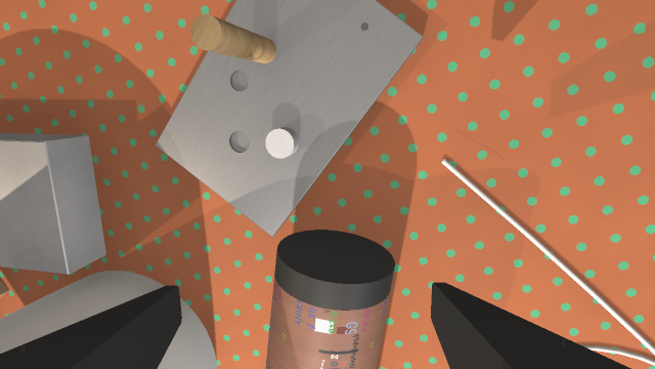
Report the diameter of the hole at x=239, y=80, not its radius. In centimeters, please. 1.3
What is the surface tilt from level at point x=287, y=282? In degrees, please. 38
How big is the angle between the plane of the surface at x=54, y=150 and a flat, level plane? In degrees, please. 90
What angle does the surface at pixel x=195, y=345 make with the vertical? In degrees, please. 4
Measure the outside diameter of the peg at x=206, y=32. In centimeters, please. 1.4
